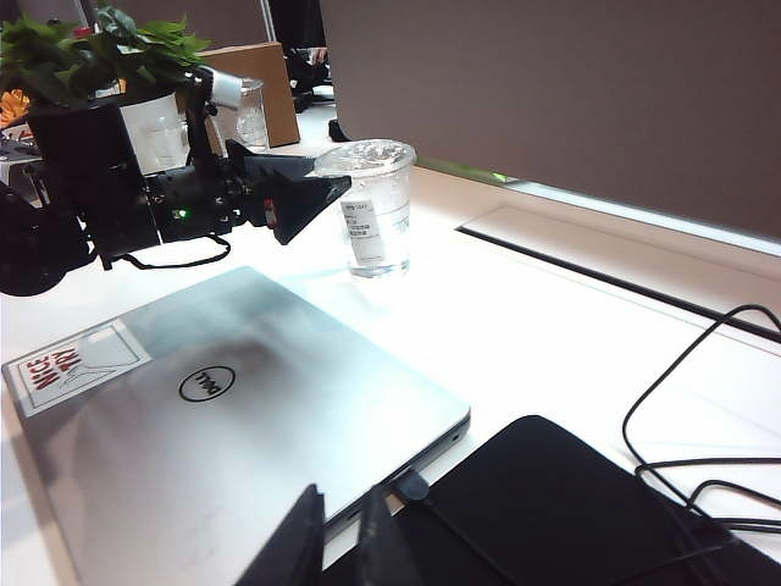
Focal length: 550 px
Distance from the claw tips to the white label @ [93, 357] is estimated at 43.6 cm.
Between the cup @ [375, 206] and the laptop @ [179, 421], my fingertips are closest to the laptop.
